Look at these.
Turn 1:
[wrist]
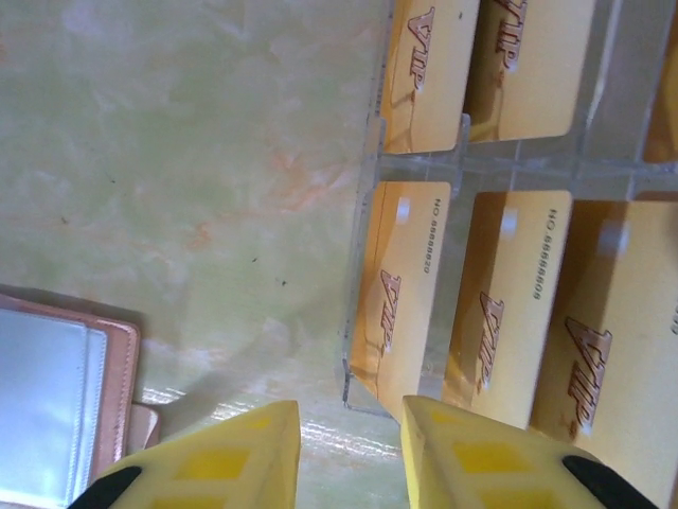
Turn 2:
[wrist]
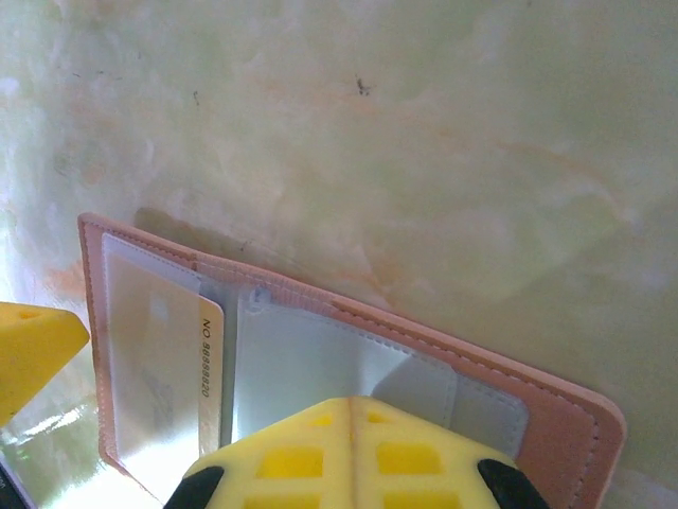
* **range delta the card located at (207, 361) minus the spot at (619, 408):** 4.7 cm
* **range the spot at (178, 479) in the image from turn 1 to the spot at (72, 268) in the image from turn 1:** 16.8 cm
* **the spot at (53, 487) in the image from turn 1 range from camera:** 20.0 cm
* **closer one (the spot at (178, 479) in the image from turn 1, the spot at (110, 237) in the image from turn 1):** the spot at (178, 479) in the image from turn 1
